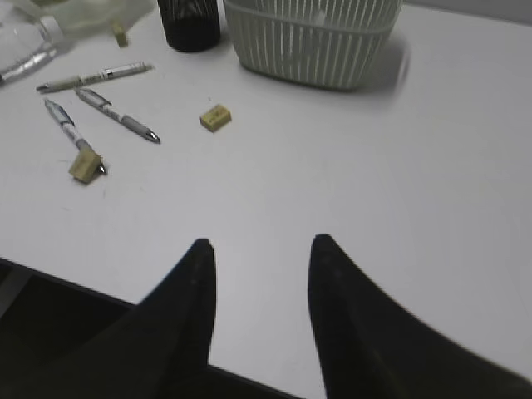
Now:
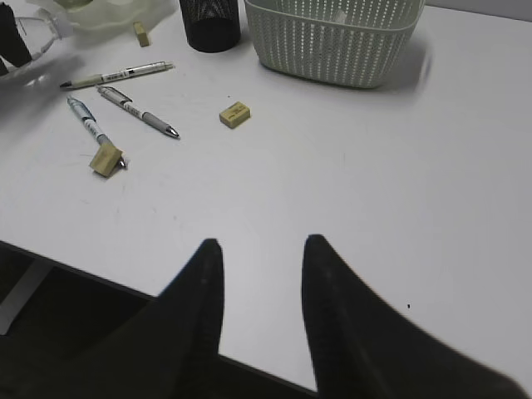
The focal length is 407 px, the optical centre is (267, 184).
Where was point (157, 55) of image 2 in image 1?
[136, 55]
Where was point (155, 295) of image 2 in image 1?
[136, 303]
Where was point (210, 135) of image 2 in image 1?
[191, 139]
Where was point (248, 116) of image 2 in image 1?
[229, 119]
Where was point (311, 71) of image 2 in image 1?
[291, 73]
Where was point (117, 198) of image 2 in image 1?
[97, 204]
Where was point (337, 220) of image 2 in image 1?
[318, 223]
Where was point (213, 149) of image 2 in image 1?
[194, 152]
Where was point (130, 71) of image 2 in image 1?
[109, 73]
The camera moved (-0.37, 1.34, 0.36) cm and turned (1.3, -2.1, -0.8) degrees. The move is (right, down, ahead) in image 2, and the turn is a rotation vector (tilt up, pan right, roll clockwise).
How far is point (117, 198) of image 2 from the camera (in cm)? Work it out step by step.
In image 1: (97, 204)
Lens distortion: small
Corrected for the turn = (97, 204) rotated by (-1.3, 2.1, 0.8) degrees = (114, 211)
Shift in y = 211 - 198 = 13 px
Pixels from centre = 211 - 184 = 27 px
Depth = (focal length × move down - pixels from centre × move ahead) / shift = (407 × 1.34 - 27 × 0.36) / 13 = (545.38 - 9.72) / 13 = 535.66 / 13 = 41.2 cm
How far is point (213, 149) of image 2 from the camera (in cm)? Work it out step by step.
In image 1: (194, 152)
Lens distortion: small
Corrected for the turn = (194, 152) rotated by (-1.3, 2.1, 0.8) degrees = (210, 161)
Shift in y = 161 - 149 = 12 px
Pixels from centre = 161 - 184 = -23 px
Depth = (focal length × move down - pixels from centre × move ahead) / shift = (407 × 1.34 - (-23) × 0.36) / 12 = (545.38 - (-8.28)) / 12 = 553.66 / 12 = 46.1 cm
